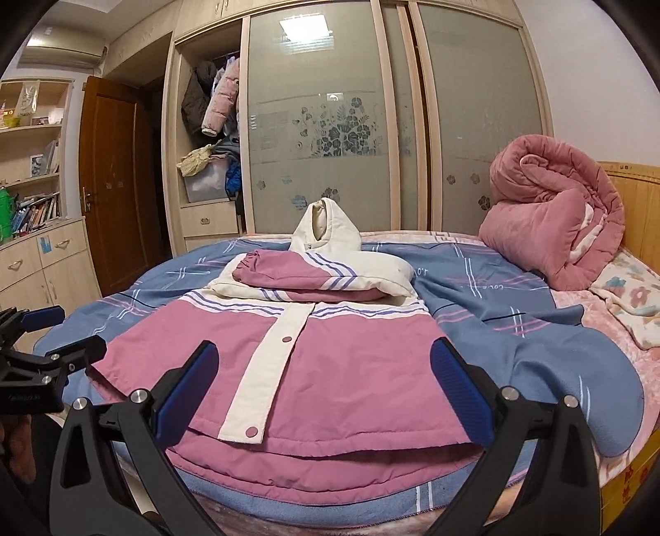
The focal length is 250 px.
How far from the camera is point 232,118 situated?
130.8 centimetres

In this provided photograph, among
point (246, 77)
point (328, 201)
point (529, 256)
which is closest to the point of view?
point (529, 256)

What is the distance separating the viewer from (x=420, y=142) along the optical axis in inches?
44.09

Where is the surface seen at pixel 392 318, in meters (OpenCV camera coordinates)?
(0.114, 0.084, 0.420)

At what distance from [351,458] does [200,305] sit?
0.423 metres

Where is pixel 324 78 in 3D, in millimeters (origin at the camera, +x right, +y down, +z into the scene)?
(-8, -981, 1044)

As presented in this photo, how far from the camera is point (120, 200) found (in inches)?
63.40

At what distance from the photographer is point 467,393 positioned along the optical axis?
73mm

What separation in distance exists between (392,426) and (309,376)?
124mm

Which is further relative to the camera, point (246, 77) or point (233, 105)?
point (233, 105)

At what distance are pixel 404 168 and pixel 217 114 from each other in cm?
109.3

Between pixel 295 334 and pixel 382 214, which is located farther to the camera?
pixel 382 214

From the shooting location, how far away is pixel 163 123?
117.4cm

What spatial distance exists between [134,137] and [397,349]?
2.657 meters

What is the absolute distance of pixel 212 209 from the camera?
141.4 cm

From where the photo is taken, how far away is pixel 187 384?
0.255ft

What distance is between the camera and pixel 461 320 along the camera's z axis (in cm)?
39.9
